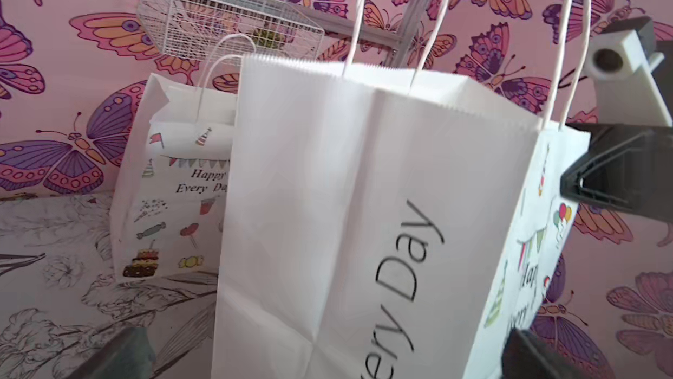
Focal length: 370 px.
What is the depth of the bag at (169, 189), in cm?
54.7
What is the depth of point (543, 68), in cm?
75.5
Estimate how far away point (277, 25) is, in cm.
71.5
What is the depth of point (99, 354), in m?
0.079
